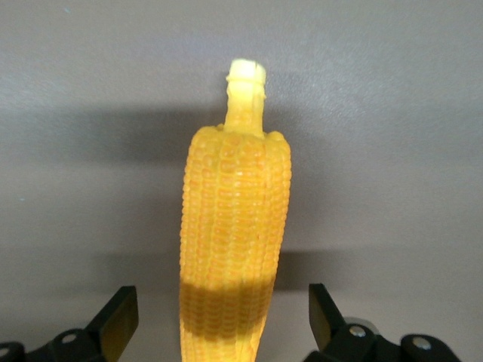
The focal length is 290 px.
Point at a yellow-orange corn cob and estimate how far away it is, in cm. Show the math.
Pixel: (235, 250)
Endpoints: (183, 208), (286, 215)
Span in the image = sqrt((286 - 183)**2 + (215 - 208)**2) = 103 px
Physical span ~ 4.5 cm
Depth = focal length * physical span / span in the image = 290 * 4.5 / 103 = 12.7 cm
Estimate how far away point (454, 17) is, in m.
0.14
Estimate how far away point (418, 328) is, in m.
0.18
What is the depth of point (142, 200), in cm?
16.1
